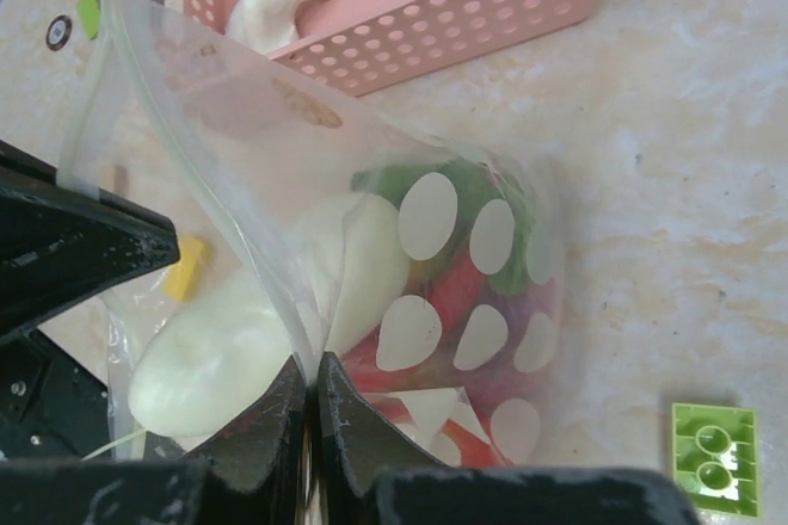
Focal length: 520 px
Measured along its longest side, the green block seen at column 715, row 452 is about 0.046 metres.
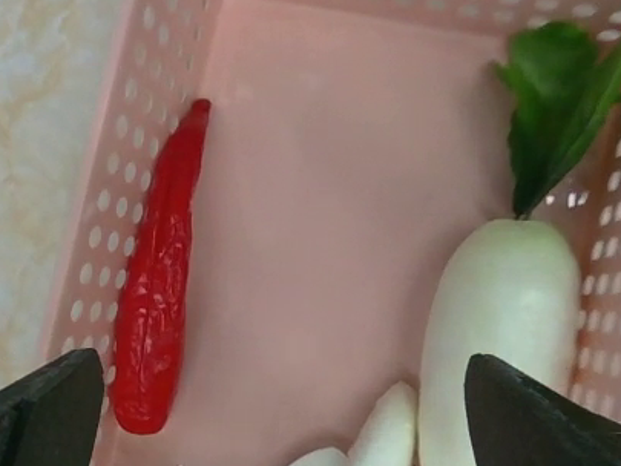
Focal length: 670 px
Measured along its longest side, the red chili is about 0.137 metres.
